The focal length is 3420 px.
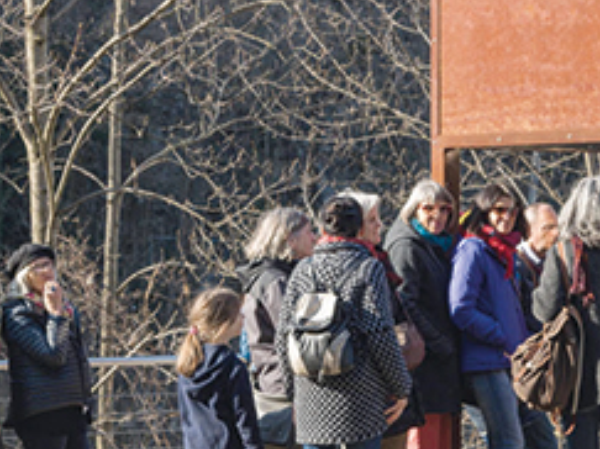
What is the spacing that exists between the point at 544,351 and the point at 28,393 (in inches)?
102

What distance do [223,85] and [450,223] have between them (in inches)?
1010

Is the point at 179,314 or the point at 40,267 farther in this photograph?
the point at 179,314

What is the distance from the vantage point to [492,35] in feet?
60.3

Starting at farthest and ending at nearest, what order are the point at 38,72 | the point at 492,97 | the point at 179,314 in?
the point at 179,314, the point at 38,72, the point at 492,97

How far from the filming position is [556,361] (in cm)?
1539

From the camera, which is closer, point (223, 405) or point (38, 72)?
point (223, 405)

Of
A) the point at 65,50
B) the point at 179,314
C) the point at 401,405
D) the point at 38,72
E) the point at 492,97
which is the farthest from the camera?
the point at 65,50

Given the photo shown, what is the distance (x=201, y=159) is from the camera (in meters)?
48.6

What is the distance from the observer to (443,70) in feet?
62.2

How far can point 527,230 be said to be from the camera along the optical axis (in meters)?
18.2

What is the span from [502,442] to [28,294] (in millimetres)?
2436

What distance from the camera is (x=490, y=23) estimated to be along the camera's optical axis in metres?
18.4

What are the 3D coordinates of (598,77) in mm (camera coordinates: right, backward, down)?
(1522, -17381, -748)

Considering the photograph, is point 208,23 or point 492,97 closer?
point 492,97

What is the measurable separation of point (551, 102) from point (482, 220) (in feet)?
3.00

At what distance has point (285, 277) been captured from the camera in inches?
623

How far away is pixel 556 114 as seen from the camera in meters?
17.8

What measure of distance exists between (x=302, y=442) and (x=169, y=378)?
1811cm

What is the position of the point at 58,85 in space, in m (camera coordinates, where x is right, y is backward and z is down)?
(-2.55, -36.16, -1.47)

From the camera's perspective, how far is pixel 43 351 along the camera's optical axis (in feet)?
53.5

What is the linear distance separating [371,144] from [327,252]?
137 ft

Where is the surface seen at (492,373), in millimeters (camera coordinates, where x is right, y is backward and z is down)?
(948, -16816, 735)
